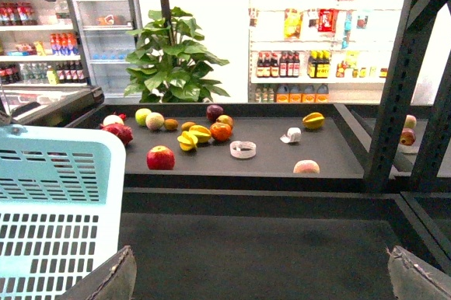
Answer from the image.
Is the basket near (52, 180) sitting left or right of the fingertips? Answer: left
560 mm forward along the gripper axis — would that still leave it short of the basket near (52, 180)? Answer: No
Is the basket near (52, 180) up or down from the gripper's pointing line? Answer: Down
